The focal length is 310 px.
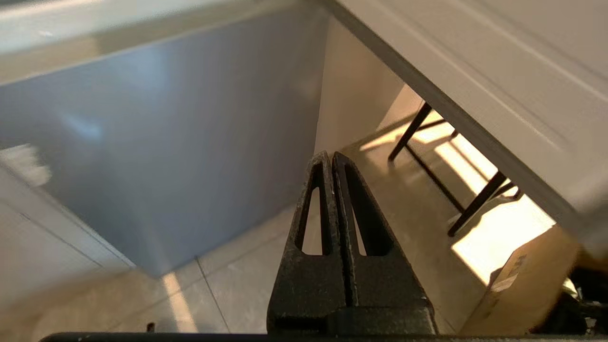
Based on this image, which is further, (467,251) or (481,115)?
(467,251)

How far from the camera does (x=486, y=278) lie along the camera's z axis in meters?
1.06

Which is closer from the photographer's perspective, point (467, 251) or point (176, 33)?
point (176, 33)

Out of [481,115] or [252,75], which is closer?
[481,115]

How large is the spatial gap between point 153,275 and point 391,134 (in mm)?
1117

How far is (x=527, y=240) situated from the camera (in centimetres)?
115.4

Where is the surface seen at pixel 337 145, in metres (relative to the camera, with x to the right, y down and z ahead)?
(0.132, -0.108, 1.185)

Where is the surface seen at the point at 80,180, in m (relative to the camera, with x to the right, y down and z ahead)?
(-0.408, 0.014, 0.561)

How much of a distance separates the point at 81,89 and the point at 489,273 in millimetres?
1261

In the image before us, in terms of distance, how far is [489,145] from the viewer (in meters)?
0.33

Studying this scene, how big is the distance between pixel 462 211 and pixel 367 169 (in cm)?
40.2

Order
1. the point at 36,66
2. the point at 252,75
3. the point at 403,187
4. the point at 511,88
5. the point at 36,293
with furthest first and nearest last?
the point at 403,187
the point at 36,293
the point at 252,75
the point at 36,66
the point at 511,88

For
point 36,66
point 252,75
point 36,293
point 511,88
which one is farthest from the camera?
point 36,293

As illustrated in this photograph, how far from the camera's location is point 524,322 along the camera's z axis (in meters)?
0.67

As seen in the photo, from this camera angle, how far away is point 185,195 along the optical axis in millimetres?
760

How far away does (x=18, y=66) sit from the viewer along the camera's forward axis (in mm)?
412

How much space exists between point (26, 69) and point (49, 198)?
1.137 feet

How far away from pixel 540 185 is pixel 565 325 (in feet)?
2.77

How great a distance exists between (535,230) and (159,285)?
1.40 metres

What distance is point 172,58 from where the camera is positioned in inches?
19.39

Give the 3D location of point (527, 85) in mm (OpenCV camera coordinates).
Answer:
(202, -79, 270)

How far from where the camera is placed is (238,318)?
956mm

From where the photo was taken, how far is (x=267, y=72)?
625mm
